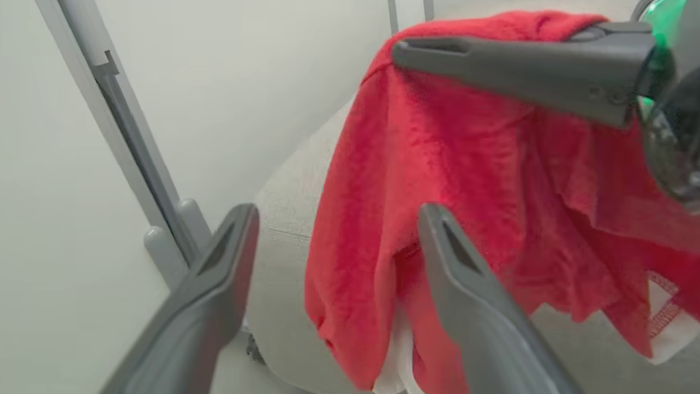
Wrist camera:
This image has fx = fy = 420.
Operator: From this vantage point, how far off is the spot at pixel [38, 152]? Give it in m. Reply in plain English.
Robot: Roughly 0.498 meters.
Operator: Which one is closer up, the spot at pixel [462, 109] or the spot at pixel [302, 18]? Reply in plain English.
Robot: It's the spot at pixel [462, 109].
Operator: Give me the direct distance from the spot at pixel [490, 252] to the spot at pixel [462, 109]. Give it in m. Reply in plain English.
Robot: approx 0.055 meters
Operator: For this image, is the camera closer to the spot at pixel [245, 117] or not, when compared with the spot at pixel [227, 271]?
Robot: no
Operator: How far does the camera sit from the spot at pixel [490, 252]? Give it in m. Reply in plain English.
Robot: Approximately 0.158 meters.
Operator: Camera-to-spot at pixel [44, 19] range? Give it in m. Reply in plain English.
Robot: I'd say 0.489 meters.
